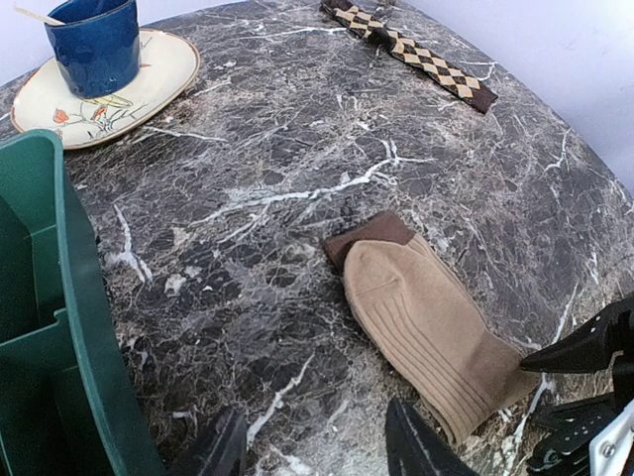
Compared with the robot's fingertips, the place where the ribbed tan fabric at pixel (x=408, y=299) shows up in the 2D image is higher.
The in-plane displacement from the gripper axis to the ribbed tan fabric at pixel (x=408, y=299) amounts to 6.4 cm right and 4.1 cm down.
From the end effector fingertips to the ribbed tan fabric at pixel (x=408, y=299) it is 14.3 cm.
